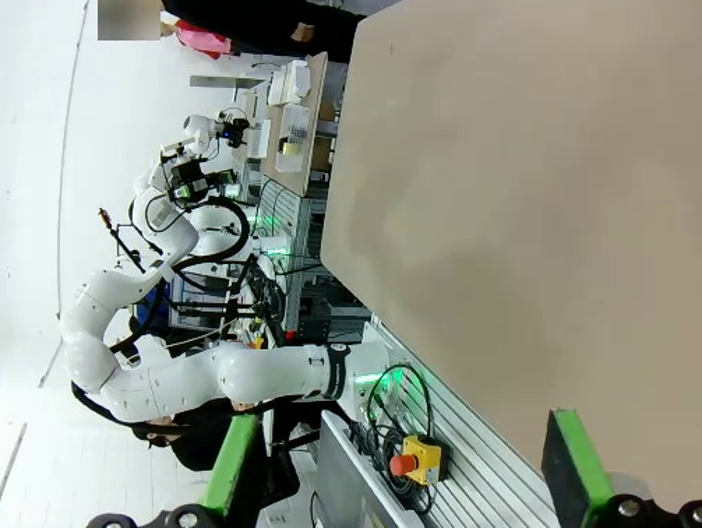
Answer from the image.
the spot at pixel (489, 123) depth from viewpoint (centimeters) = 62.0
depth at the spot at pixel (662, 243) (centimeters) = 37.0
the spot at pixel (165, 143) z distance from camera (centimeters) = 491.8
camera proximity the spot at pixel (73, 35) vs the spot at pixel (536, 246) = spot at pixel (536, 246)
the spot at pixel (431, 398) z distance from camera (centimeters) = 97.0
